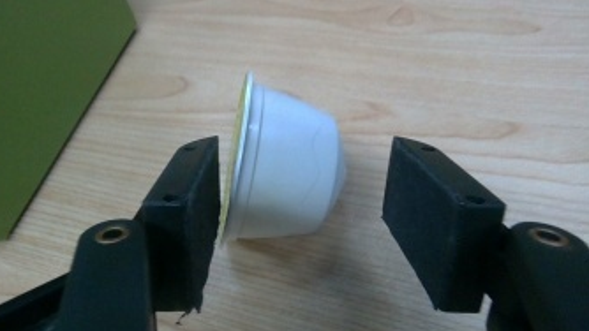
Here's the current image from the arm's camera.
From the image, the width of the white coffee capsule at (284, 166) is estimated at 0.028 m.
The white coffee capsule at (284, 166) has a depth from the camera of 0.088 m.
